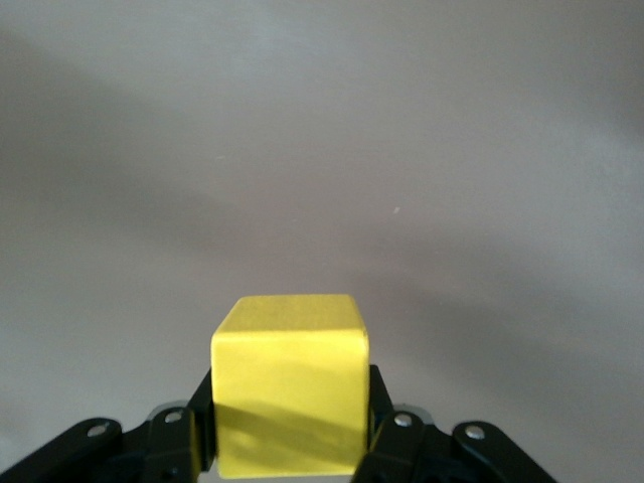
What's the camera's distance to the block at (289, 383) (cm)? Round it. Its depth is about 12 centimeters.
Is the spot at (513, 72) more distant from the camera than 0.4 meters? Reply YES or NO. NO.
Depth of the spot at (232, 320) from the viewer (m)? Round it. Estimated at 0.13 meters.
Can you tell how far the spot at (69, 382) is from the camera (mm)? The depth is 473 millimeters.
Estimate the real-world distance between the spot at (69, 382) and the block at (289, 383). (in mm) Around 480 millimeters, point to point.
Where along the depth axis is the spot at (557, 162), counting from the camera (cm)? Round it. Around 33 centimeters.
